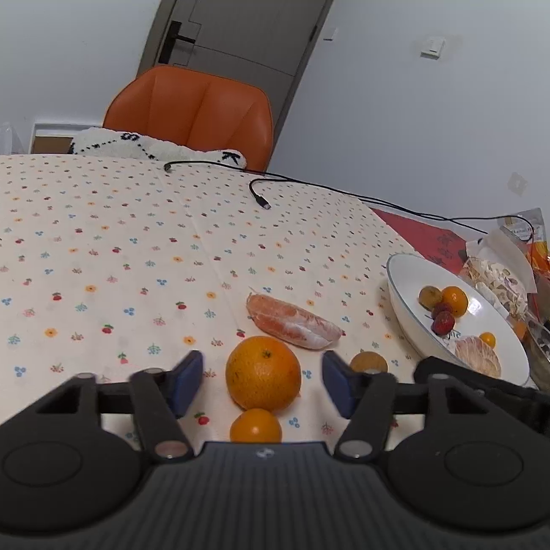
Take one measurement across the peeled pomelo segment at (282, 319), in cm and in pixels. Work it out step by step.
Physical span ≈ 7.2 cm
Edges: (246, 303), (335, 343)
Span in the image = √((335 - 246)² + (343 - 303)²) = 98 px
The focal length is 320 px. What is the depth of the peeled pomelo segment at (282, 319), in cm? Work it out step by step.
Distance from the camera = focal length · physical span / span in the image = 320 · 7.2 / 98 = 23.5 cm
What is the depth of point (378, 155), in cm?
113.4
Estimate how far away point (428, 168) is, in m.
0.943
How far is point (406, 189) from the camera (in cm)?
102.9
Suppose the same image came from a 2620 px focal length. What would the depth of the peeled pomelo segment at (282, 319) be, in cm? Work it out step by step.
Distance from the camera = focal length · physical span / span in the image = 2620 · 7.2 / 98 = 192.5 cm
